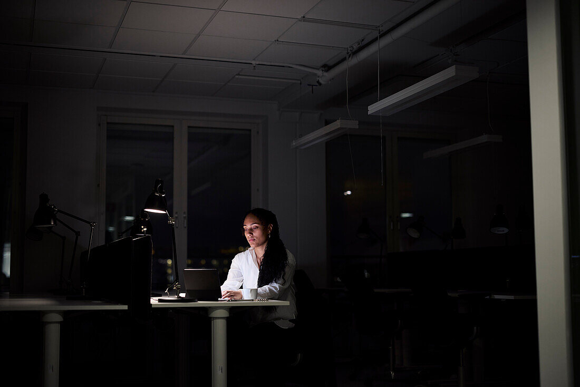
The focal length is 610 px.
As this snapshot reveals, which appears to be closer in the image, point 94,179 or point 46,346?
point 46,346

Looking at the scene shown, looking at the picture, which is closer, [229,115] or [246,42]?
[246,42]

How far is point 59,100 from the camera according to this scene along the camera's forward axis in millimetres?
6488

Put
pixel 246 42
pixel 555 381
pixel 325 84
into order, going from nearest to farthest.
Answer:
pixel 555 381, pixel 246 42, pixel 325 84

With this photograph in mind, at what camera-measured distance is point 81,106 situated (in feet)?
21.5

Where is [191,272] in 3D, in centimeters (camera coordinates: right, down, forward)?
(-61, 49, 383)

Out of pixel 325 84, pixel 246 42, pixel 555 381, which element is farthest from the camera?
pixel 325 84

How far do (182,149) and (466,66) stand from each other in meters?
3.85

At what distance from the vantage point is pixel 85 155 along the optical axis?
6.54 metres

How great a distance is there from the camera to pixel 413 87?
445 centimetres

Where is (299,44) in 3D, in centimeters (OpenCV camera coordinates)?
(8, -128, 527)

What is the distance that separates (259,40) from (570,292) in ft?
10.9

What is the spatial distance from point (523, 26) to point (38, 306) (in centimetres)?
413

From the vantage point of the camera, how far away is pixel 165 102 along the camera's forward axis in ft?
22.4

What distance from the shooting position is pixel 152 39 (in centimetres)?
509

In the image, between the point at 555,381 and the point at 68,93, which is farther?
the point at 68,93

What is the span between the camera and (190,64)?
577cm

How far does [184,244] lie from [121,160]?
1.17 meters

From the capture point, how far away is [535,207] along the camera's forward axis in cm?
290

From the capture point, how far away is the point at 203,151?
7.13m

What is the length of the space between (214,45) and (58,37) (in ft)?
4.20

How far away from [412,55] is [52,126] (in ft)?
12.4

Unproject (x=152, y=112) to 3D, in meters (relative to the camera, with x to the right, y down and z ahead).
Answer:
(-1.54, -0.91, 6.88)
